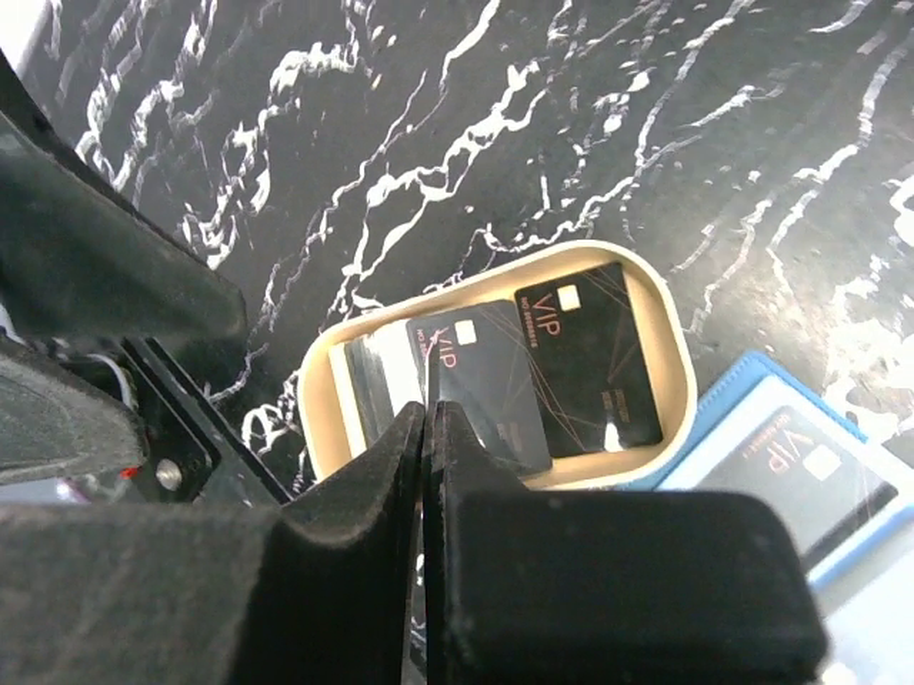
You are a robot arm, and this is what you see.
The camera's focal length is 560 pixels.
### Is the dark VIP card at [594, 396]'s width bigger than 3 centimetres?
yes

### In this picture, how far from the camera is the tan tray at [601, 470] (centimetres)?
About 24.8 centimetres from the camera.

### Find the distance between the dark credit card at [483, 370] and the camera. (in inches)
10.8 inches.

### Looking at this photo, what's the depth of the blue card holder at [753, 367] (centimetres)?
Close to 24.5 centimetres.

